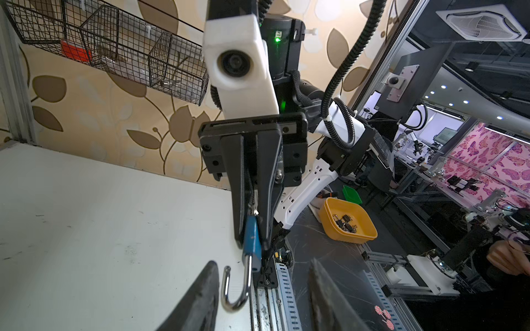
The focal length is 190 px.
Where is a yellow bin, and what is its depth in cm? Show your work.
Position in the image: (337, 207)
Edge pixels: (319, 215), (375, 228)
Size in pixels = √((375 - 319)² + (228 - 215)²) = 57 px
True size ≈ 26.0 cm
Depth = focal length × true size / size in pixels = 190 × 26.0 / 57 = 86.7 cm
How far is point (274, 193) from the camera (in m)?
0.168
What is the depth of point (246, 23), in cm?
10.0
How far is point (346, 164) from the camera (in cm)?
44.5
